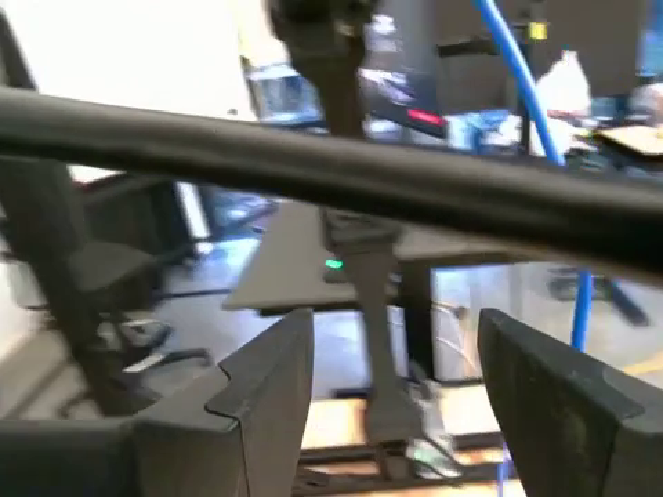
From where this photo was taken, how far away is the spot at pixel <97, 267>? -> 6.5 feet
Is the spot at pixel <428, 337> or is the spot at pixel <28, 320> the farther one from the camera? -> the spot at pixel <28, 320>
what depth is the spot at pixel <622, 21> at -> 9.0 feet
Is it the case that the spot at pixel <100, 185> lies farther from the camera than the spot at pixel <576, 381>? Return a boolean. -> true
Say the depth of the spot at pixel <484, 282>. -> 8.4 feet
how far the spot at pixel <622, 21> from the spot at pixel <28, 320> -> 13.6 feet
